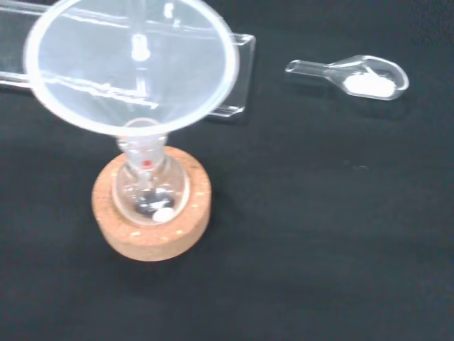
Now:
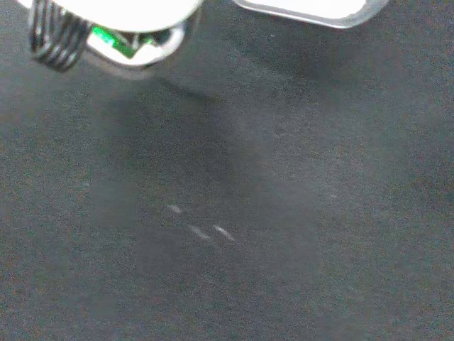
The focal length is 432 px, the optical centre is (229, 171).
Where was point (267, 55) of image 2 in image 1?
[366, 108]
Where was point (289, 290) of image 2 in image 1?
[392, 180]
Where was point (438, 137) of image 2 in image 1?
[432, 133]
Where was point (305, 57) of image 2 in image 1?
[380, 108]
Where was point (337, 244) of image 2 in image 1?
[404, 167]
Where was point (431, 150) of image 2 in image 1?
[430, 137]
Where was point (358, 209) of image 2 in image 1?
[409, 157]
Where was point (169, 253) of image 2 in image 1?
[351, 172]
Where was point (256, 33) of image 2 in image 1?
[360, 101]
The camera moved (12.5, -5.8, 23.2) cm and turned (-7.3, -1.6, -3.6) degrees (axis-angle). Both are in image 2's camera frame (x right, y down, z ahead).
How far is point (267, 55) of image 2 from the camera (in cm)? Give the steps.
Match in image 1: (366, 108)
Lens distortion: small
Corrected for the turn = (366, 108) rotated by (7.3, 1.6, 3.6) degrees = (389, 59)
Parallax in x = 389 − 267 = 122 px
Pixels from centre = 389 − 229 = 160 px
Depth = (focal length × move right − pixels from centre × move ahead) / parallax = (432 × 12.5 − 160 × 23.2) / 122 = (5400 − 3712) / 122 = 1688 / 122 = 13.8 cm
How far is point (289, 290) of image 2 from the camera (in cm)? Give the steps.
Match in image 1: (392, 180)
Lens distortion: small
Corrected for the turn = (392, 180) rotated by (7.3, 1.6, 3.6) degrees = (407, 135)
Parallax in y = 135 − 290 = -155 px
Pixels from centre = 135 − 171 = -36 px
Depth = (focal length × move down − pixels from centre × move ahead) / parallax = (432 × (-5.8) − (-36) × 23.2) / (-155) = (-2505.6 − (-835.2)) / (-155) = -1670.4 / (-155) = 10.8 cm
